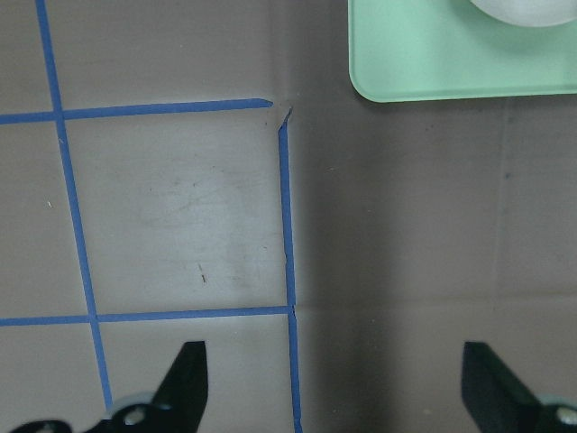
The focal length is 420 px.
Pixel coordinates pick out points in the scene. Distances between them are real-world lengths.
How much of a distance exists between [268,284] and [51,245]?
0.835ft

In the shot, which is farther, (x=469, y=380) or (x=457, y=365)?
(x=457, y=365)

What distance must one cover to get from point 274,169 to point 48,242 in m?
0.276

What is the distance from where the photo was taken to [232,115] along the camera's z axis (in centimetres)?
45.1

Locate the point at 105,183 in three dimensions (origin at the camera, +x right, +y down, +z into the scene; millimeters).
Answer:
(-212, -36, 469)

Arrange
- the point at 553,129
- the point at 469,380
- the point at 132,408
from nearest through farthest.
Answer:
the point at 132,408, the point at 469,380, the point at 553,129

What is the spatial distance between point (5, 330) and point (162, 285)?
0.208 meters

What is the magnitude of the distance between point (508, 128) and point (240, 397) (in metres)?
0.448

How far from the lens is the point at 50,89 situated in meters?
0.445

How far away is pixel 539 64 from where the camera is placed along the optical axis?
435mm

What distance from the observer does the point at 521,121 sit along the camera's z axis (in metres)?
0.450

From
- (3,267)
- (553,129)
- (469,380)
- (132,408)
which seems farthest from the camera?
(3,267)

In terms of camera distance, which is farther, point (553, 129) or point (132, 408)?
point (553, 129)

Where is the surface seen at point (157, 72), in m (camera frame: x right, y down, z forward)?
(-0.145, -0.149, 0.440)

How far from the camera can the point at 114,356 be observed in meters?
0.522

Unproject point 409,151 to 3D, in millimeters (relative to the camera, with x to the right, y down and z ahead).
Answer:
(124, -70, 459)

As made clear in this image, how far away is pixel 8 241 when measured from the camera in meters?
0.487

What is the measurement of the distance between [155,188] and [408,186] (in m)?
0.281

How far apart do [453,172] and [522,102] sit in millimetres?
100

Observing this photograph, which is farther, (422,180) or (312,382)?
(312,382)

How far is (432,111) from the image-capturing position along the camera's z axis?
449 mm

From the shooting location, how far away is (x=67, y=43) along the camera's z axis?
1.424 ft

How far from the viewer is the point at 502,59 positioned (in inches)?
17.09
